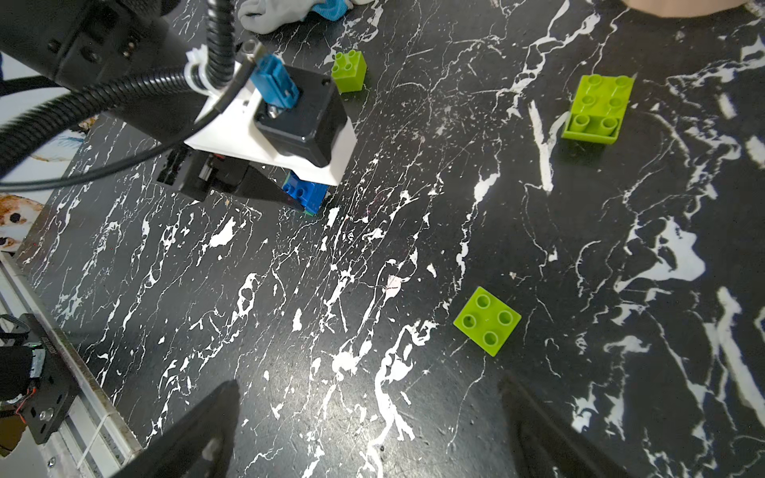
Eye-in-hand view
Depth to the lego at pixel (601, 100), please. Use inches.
Around 7.6 inches.

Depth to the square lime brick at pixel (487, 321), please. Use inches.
Around 7.2 inches.

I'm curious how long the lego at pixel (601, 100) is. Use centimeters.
Around 4.9 centimeters.

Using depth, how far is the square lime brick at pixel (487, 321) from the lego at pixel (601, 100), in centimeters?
Around 17.1 centimeters.

